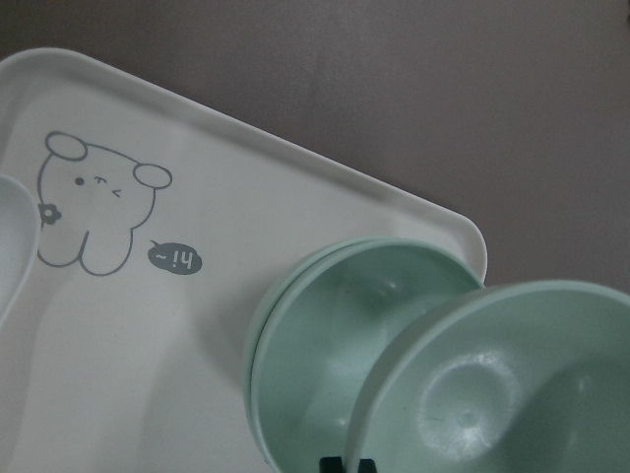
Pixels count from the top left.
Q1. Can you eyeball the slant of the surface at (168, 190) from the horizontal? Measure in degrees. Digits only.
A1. 0

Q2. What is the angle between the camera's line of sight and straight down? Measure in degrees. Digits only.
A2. 25

